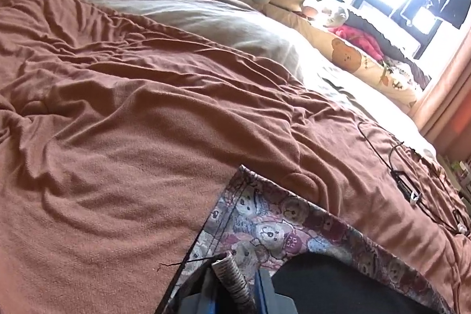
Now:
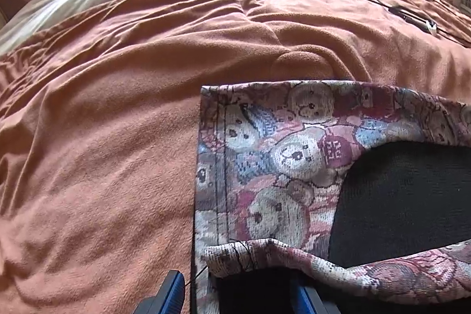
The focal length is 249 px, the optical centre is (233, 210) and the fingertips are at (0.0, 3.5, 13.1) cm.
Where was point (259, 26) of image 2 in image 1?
[294, 144]
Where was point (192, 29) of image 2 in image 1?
[253, 118]
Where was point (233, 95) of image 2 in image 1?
[254, 181]
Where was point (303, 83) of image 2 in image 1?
[296, 197]
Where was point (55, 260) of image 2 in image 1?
[91, 200]
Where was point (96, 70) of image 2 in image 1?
[182, 101]
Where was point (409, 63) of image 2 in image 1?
[373, 216]
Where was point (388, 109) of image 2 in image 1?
[337, 237]
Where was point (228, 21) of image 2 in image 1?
[277, 127]
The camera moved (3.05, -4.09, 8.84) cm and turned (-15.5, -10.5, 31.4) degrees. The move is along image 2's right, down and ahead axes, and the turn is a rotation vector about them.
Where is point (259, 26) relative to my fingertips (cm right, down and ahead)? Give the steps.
In image 1: (294, 144)
Lens distortion: too large to triangulate
Depth: about 19.7 cm
Right of the camera: about 2.6 cm
Down from the camera: about -18.4 cm
From the fingertips = (right, down, depth) - fingertips = (2.6, -18.4, 19.7) - (0.0, 3.5, 13.1) = (2.6, -21.9, 6.6) cm
Would closing now pinch that exact spot? no
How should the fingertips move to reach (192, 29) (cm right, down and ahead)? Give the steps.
In image 1: (253, 118)
Lens distortion: too large to triangulate
Depth: about 21.7 cm
Right of the camera: about -4.5 cm
Down from the camera: about -19.8 cm
From the fingertips = (right, down, depth) - fingertips = (-4.5, -19.8, 21.7) - (0.0, 3.5, 13.1) = (-4.5, -23.3, 8.6) cm
Would closing now pinch that exact spot? no
